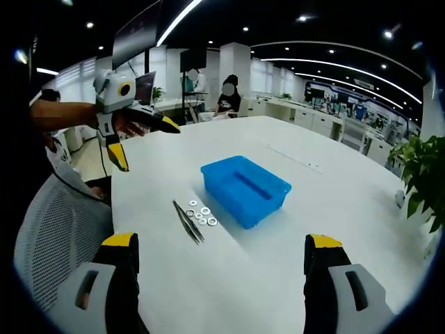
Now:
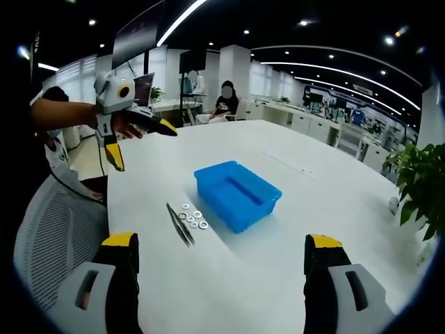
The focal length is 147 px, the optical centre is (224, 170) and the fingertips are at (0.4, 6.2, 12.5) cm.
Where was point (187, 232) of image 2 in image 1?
[195, 229]
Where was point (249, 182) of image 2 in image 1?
[257, 177]
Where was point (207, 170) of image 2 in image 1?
[214, 166]
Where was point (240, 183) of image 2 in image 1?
[248, 178]
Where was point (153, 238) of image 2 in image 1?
[159, 236]
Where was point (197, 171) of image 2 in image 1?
[203, 167]
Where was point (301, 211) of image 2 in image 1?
[309, 205]
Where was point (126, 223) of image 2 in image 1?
[131, 223]
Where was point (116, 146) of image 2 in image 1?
[119, 146]
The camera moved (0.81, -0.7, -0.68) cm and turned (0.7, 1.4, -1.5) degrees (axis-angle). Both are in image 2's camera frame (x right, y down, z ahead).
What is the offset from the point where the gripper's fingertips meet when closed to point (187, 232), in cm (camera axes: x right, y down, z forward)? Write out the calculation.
Match in image 1: (195, 229)
Lens distortion: small
With the camera's turn undone = (195, 229) rotated by (-0.7, -1.4, 1.5) degrees = (190, 231)
Shift in x = 190 - 187 = 3 px, too small to triangulate
Depth ≈ 24.7 cm
Right of the camera ≈ -6.8 cm
Down from the camera ≈ 11.5 cm
From the fingertips = (right, down, depth) - fingertips = (-6.8, 11.5, 24.7) - (0.4, 6.2, 12.5) = (-7.2, 5.3, 12.2) cm
Between the fingers? no
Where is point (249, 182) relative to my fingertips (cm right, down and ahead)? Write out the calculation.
Match in image 1: (257, 177)
Lens distortion: small
With the camera's turn undone = (257, 177) rotated by (-0.7, -1.4, 1.5) degrees = (253, 180)
Shift in x = 253 - 249 = 4 px, too small to triangulate
Depth ≈ 35.5 cm
Right of the camera = (x - centre x) * depth / focal length = (249 - 224) * 35.5 / 147 = 6.0 cm
Down from the camera = (y - centre y) * depth / focal length = (182 - 170) * 35.5 / 147 = 2.9 cm
From the fingertips = (right, down, depth) - fingertips = (6.0, 2.9, 35.5) - (0.4, 6.2, 12.5) = (5.6, -3.3, 23.0) cm
Between the fingers? no
